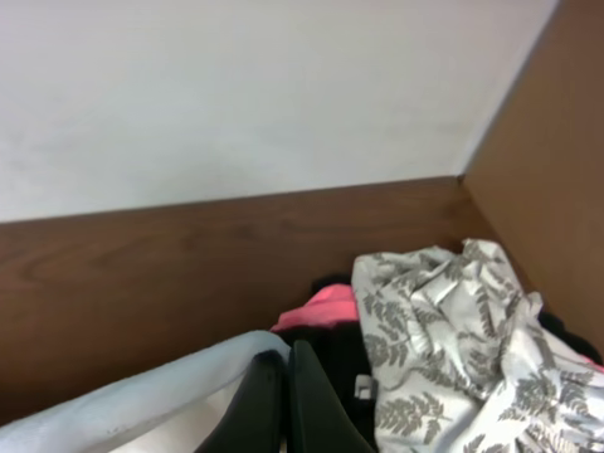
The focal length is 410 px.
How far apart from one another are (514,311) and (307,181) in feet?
1.31

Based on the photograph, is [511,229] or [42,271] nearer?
[42,271]

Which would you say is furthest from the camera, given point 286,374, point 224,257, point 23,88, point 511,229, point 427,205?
point 427,205

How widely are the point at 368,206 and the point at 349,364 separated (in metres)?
0.35

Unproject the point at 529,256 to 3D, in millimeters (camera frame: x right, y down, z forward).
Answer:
(385, 50, 707)

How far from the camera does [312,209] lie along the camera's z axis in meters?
0.75

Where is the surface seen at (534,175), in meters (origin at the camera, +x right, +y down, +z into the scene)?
(0.379, -0.083, 0.680)

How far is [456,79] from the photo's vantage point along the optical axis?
677 mm

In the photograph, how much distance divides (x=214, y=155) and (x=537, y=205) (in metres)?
0.53

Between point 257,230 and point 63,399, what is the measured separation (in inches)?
14.43

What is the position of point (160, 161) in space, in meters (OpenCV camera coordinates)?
(-0.224, -0.103, 0.636)

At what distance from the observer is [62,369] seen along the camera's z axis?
0.51 metres

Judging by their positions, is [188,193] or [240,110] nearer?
[240,110]

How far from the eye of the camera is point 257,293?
620 millimetres

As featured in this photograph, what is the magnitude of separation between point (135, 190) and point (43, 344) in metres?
0.27

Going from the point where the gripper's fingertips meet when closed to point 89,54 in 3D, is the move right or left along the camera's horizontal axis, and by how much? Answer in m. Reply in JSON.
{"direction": "left", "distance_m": 0.258}

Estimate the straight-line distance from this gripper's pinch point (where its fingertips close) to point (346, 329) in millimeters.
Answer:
438

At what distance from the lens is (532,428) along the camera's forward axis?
0.44 meters

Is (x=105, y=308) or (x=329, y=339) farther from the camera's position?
(x=105, y=308)

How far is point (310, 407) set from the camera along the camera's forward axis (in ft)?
0.21

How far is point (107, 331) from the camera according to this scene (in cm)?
55.1

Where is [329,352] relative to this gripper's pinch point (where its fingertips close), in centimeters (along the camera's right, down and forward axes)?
(3.7, 11.9, 40.2)

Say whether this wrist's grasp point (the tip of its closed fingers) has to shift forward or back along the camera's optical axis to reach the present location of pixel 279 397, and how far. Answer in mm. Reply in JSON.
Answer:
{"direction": "back", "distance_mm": 24}

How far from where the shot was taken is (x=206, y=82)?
22.05 inches

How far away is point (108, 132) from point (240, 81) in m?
0.20

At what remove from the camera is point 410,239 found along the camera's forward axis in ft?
2.40

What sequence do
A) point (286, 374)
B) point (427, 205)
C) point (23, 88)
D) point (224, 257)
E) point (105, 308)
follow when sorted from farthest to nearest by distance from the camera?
point (427, 205), point (224, 257), point (105, 308), point (23, 88), point (286, 374)
